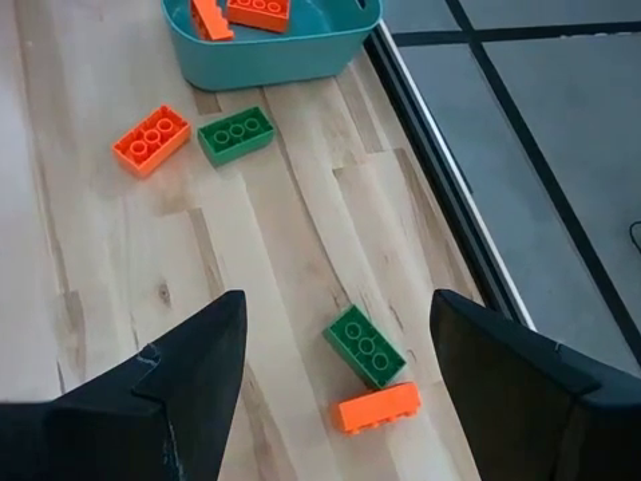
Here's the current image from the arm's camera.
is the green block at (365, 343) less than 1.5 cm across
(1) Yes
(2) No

2

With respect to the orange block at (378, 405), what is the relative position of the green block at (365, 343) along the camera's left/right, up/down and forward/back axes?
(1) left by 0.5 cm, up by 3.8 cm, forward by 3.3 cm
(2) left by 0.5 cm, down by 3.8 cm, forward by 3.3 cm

1

